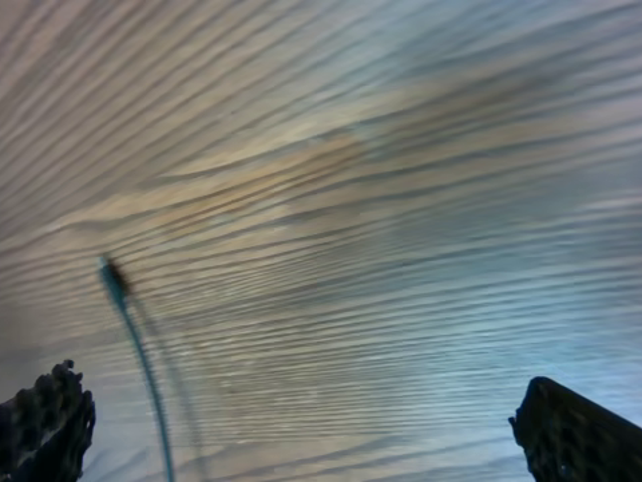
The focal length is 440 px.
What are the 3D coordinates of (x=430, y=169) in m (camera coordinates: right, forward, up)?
(0.043, 0.172, 0.028)

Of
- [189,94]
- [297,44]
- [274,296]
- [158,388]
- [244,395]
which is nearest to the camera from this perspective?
[297,44]

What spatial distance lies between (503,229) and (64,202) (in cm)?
22.7

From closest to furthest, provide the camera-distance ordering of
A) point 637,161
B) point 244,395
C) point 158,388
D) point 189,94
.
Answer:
1. point 637,161
2. point 189,94
3. point 244,395
4. point 158,388

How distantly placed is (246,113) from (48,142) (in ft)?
0.397

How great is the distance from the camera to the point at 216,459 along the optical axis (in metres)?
0.276

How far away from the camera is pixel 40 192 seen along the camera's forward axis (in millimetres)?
243

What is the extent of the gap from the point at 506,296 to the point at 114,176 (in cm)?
19.7

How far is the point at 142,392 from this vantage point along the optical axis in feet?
0.907

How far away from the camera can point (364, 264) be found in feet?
0.642

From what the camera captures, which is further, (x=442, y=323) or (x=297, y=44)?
(x=442, y=323)

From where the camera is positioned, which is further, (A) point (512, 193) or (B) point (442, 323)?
(B) point (442, 323)

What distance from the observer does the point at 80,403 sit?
3.45 inches

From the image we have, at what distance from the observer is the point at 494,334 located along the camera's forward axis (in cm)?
18.8

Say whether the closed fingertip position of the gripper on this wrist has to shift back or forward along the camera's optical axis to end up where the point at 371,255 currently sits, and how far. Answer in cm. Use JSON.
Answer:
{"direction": "forward", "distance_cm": 9.8}

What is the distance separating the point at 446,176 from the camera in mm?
171

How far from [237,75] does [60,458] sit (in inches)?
5.97

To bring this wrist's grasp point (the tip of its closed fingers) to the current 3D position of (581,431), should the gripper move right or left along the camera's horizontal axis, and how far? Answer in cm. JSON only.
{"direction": "right", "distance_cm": 4.8}

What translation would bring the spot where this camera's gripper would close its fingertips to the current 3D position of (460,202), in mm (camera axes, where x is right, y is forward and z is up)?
(57, 78, 50)

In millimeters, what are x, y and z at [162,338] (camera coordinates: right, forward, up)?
(-93, 253, -57)

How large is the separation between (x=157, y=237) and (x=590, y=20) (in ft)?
0.678

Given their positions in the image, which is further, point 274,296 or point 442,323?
point 274,296

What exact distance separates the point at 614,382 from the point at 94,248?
0.265 metres

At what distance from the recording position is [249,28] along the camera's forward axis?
17.5cm

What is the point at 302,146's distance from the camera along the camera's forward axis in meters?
0.185

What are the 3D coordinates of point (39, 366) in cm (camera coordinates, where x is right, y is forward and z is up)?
(-20.0, 30.3, -8.9)

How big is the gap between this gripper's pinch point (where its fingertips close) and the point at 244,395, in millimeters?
168
